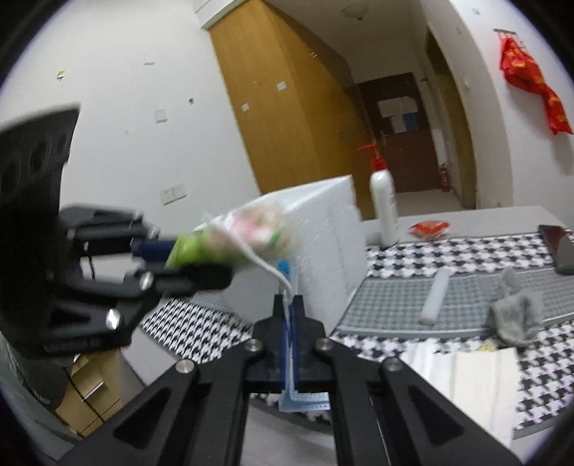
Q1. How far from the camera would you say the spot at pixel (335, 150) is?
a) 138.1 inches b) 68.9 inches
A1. b

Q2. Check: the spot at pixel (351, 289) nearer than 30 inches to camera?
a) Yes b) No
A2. a

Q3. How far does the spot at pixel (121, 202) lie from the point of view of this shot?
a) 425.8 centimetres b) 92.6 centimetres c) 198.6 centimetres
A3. b

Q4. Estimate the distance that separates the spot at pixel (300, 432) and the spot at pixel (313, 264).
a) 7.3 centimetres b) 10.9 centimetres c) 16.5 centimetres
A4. c

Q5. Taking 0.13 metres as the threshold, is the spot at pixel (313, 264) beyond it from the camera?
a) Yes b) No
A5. a

